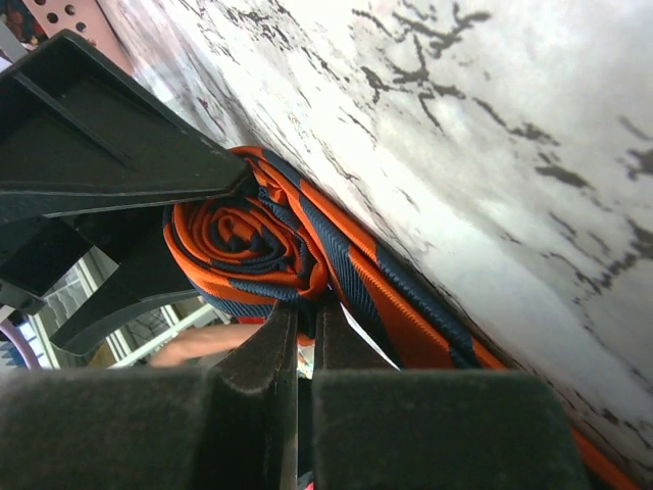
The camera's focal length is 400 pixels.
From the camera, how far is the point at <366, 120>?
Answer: Looks like 2.7 in.
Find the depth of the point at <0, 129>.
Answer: That's 5.2 in.
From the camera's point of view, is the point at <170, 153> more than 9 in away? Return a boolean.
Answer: false
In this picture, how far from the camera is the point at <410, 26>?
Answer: 1.9 in.
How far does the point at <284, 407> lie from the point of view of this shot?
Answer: The depth is 2.5 in.
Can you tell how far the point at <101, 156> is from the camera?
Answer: Depth: 5.3 in.
